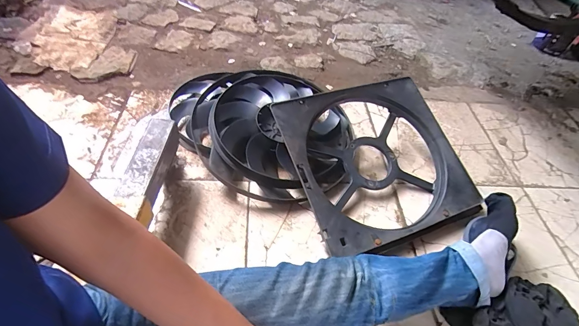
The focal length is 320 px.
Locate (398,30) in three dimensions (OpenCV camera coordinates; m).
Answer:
(0.544, -0.658, 1.606)

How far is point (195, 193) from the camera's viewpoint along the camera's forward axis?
83.2 centimetres

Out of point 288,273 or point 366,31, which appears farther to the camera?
point 366,31

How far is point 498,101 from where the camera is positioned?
1.237 metres

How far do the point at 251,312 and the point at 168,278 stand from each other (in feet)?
0.470

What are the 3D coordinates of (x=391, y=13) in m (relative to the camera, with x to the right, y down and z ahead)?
(0.546, -0.797, 1.723)

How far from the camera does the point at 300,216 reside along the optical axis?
821 millimetres

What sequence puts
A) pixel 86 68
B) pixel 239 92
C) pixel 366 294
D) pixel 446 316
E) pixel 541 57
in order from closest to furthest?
pixel 366 294 → pixel 446 316 → pixel 239 92 → pixel 86 68 → pixel 541 57

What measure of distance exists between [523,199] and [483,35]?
43.17 inches

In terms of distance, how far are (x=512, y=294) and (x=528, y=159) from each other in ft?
1.843

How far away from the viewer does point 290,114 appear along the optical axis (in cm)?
82.5

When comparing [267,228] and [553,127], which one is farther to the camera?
[553,127]

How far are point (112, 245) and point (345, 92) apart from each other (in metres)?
0.724

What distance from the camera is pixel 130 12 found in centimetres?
138.6

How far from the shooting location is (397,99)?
3.130 ft

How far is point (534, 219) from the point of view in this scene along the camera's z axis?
2.850 feet

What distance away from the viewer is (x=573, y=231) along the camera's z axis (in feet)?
2.799

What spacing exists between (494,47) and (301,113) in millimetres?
1295

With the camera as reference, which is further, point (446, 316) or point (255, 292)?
point (446, 316)

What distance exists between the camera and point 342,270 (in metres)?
0.510

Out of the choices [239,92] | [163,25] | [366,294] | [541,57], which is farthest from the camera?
[541,57]

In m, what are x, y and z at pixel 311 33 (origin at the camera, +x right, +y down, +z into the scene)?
(0.100, -0.588, 1.471)

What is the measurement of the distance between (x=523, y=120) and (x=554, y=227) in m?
0.469
